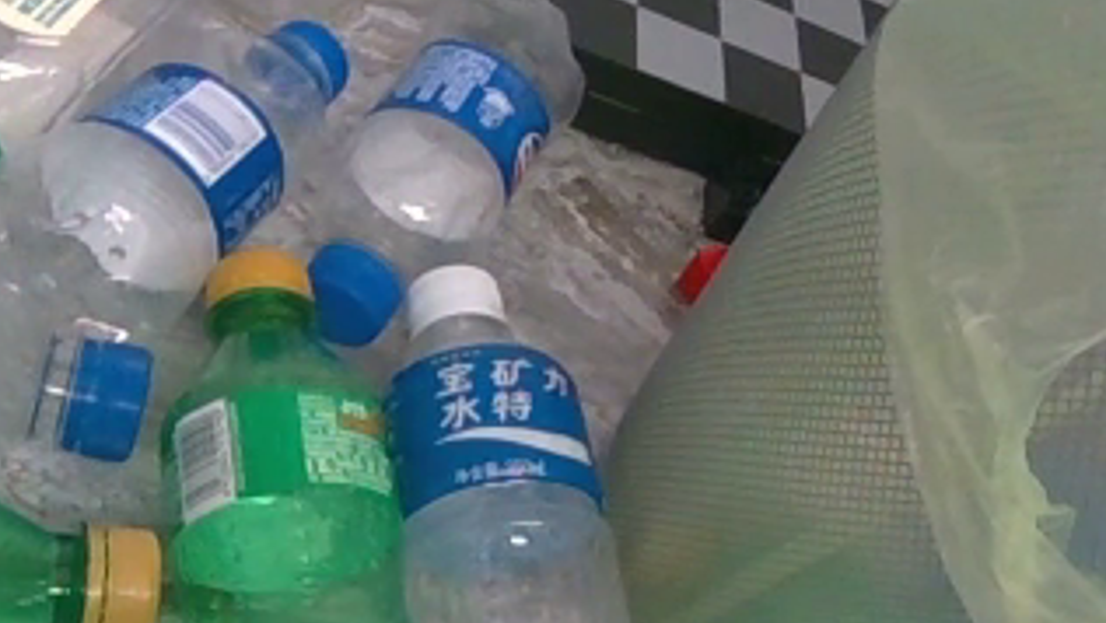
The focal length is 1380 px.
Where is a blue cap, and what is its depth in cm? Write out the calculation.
Position in the image: (355, 285)
Edges: (355, 243), (355, 344)
Apparent span = 344 - 243 = 101 px
Actual span ~ 3.1 cm
Distance from the camera = focal length * actual span / apparent span = 1380 * 3.1 / 101 = 42.4 cm
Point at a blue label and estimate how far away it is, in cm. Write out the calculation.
Position in the image: (477, 411)
Edges: (393, 431), (582, 421)
Apparent span = sqrt((582 - 393)**2 + (431 - 421)**2) = 189 px
Actual span ~ 5.4 cm
Distance from the camera = focal length * actual span / apparent span = 1380 * 5.4 / 189 = 39.4 cm
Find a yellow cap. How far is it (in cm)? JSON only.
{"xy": [120, 551], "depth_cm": 33.6}
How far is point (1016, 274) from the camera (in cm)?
24.9
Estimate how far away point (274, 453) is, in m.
0.353
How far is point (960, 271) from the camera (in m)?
0.261
